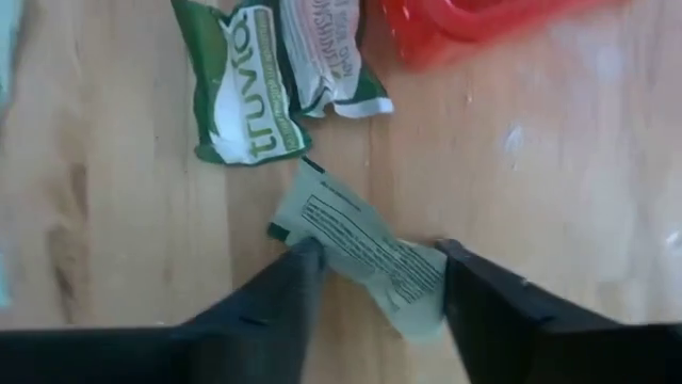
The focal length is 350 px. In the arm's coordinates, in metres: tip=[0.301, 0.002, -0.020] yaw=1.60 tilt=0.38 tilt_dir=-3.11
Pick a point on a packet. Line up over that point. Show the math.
Packet: pixel (394, 266)
Where the gripper would land: (380, 251)
Offset right in the image ≈ 0.002 m
Offset up in the image ≈ -0.001 m
Image right, in the arm's axes = (cos(yaw), sin(yaw)) = (cos(1.60), sin(1.60)) = (-0.029, 1.000)
Image up, in the arm's axes = (-sin(yaw), cos(yaw)) = (-1.000, -0.029)
Move = offset right × image right + offset up × image up = 0.002 × (-0.029, 1.000) + (-0.001) × (-1.000, -0.029) = (0.001, 0.002) m
Goal = tip + move = (0.301, 0.002) + (0.001, 0.002) = (0.302, 0.004) m
Distance to move = √(0.001² + 0.002²) = 0.002 m
Lined up already (within 0.02 m)? 0.002 < 0.02, so yes
